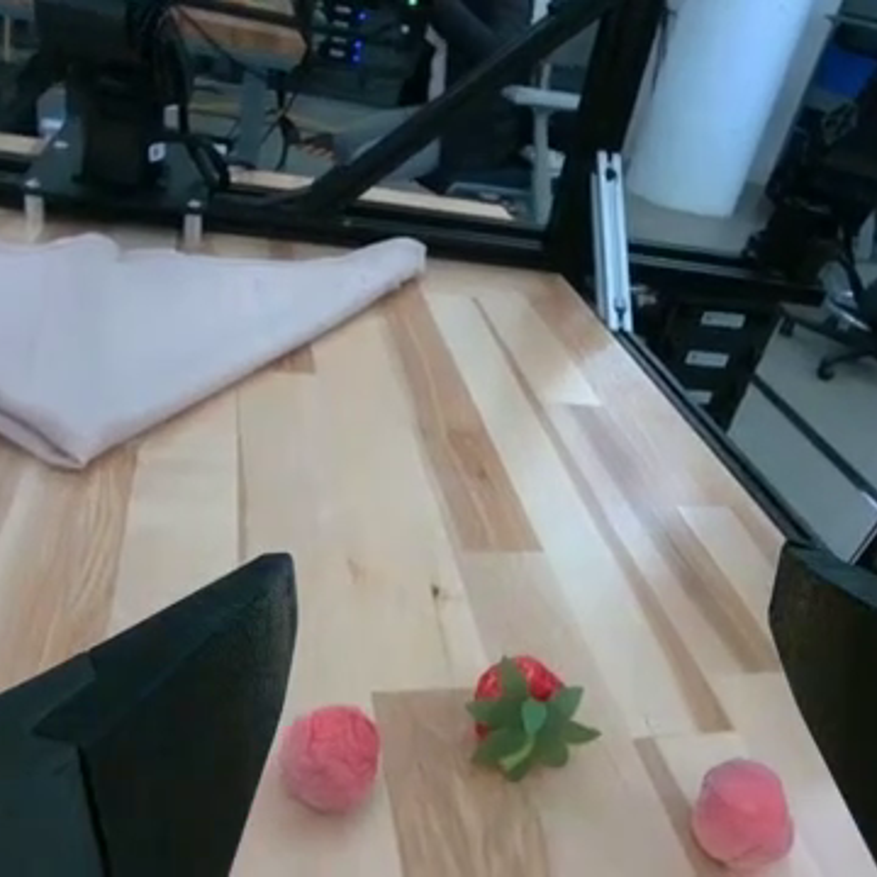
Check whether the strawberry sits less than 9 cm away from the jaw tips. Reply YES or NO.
NO
